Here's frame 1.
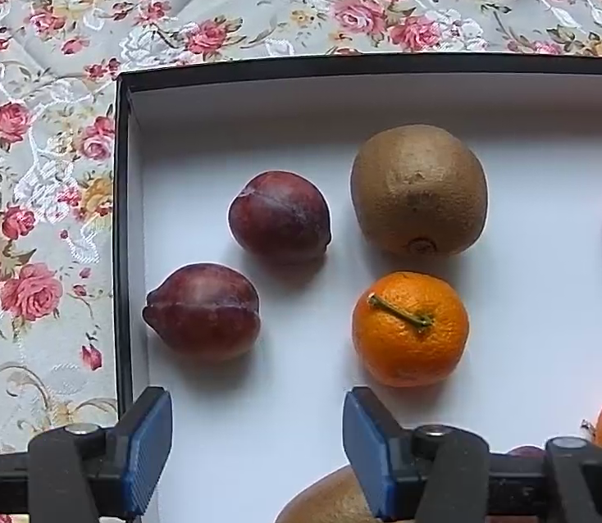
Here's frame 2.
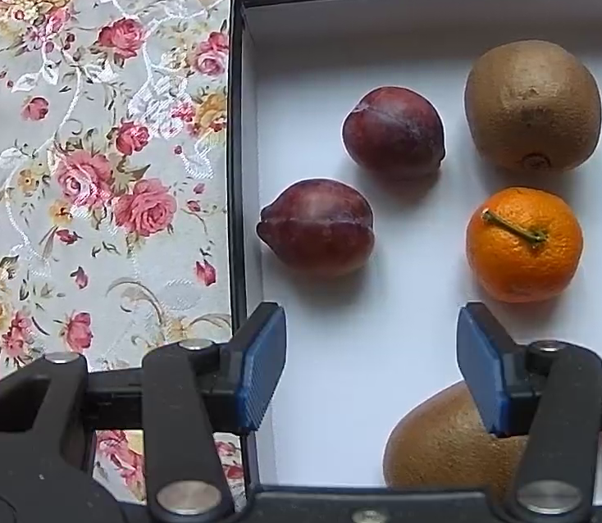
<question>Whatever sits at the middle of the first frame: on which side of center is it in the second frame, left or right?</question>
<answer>right</answer>
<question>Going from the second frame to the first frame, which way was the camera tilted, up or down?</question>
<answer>up</answer>
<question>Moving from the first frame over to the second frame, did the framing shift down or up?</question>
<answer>down</answer>
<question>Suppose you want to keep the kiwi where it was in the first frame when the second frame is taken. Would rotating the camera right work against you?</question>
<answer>no</answer>
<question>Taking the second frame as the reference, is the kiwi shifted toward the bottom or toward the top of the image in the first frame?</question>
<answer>toward the bottom</answer>
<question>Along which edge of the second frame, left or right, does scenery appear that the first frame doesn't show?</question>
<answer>left</answer>
